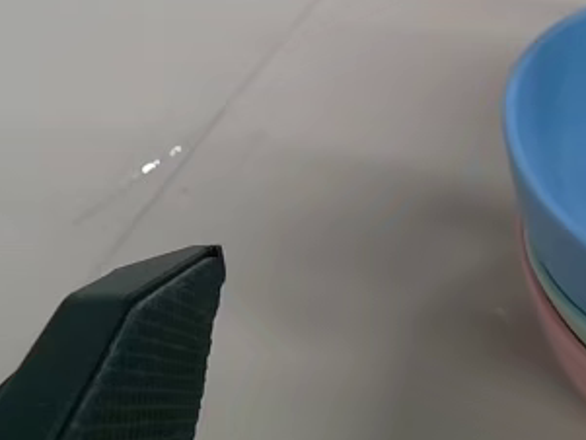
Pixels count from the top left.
The distance between the lens and the spot at pixel column 162, row 166 is 340 millimetres.
Comparing how far the spot at pixel column 575, row 308 and the spot at pixel column 135, row 217 are from the camera, the nearer is the spot at pixel column 575, row 308.
distance from the spot at pixel column 565, row 238 to the spot at pixel column 277, row 226 is roughly 151 millimetres
Going straight from the spot at pixel column 162, row 166 to the spot at pixel column 152, row 351 covers 265 millimetres.
The distance between the lens and the spot at pixel column 565, row 238 is 162 millimetres.
Looking at the spot at pixel column 78, row 425 and the spot at pixel column 277, row 226, the camera sits closer to the spot at pixel column 78, row 425.
